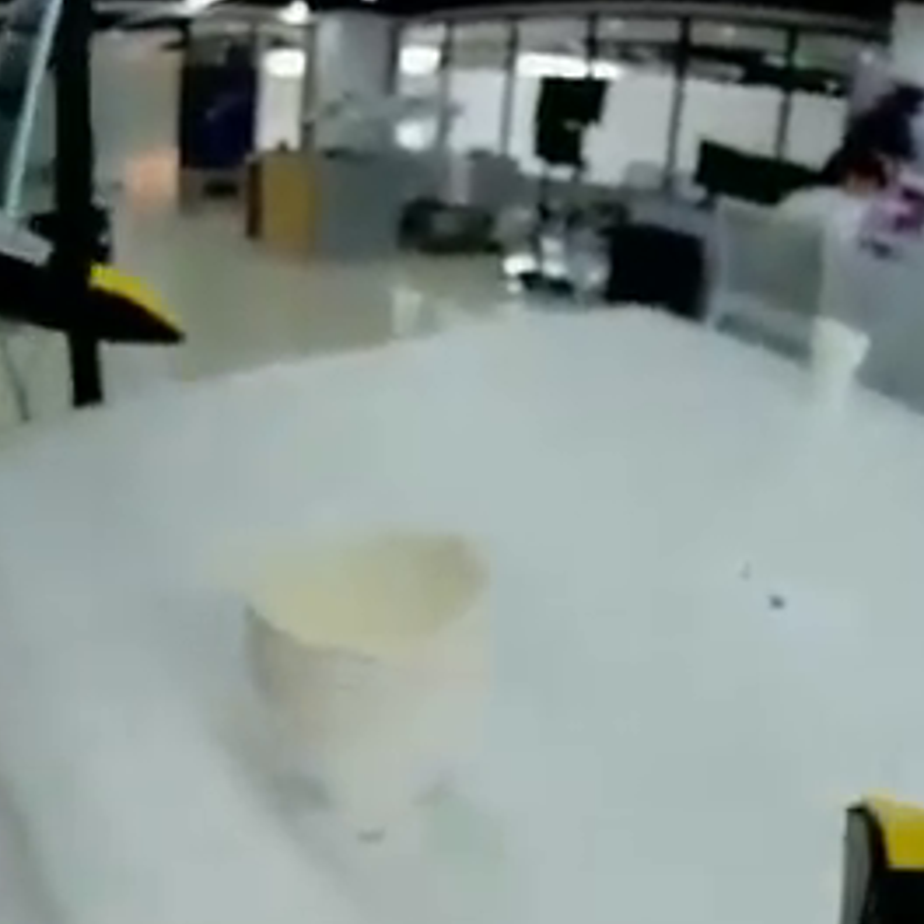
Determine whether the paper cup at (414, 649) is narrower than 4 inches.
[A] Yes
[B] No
A
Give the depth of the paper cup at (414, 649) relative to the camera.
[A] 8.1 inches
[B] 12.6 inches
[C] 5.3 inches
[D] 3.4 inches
A
